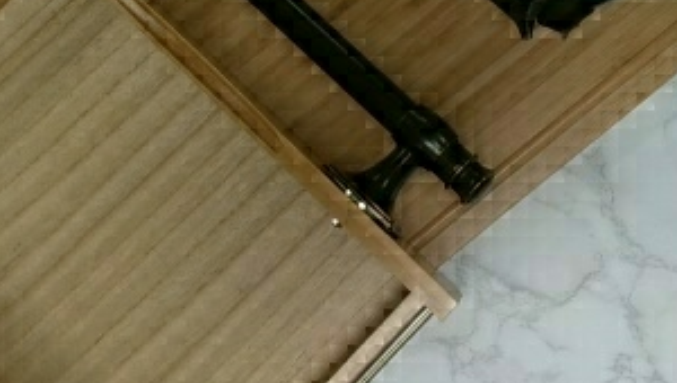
I want to know how far the spot at (565, 280) is from the camera. Measure in centimetres.
42.8 cm.
Tell me the distance from the viewpoint to the handle @ (299, 19). Measure in centimetres. Don't guess: give "NOT_FOUND" if it isn't shown.
38.8 cm.
